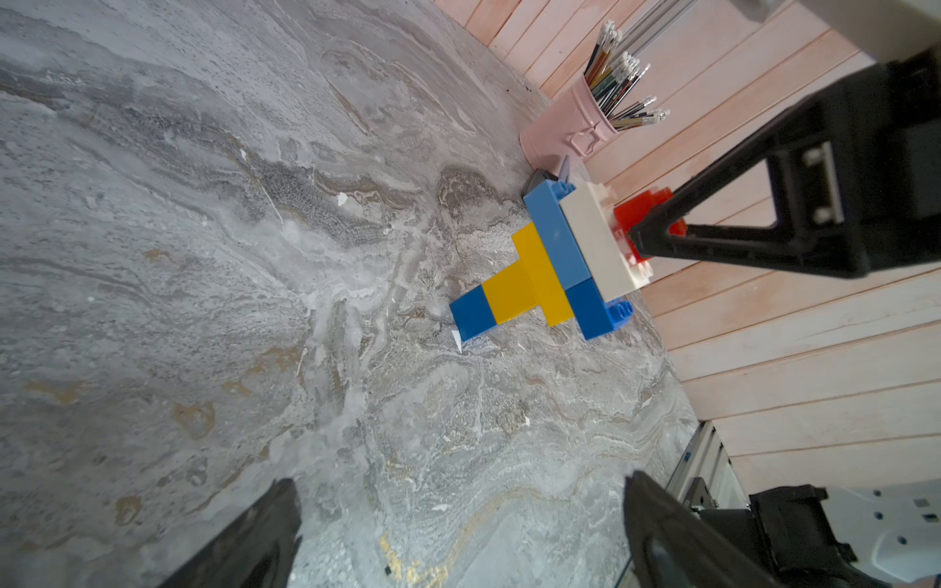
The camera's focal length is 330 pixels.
To face the toy blocks located at 555,271 head-on, the hand should translate 0.056 m right and 0.013 m up.
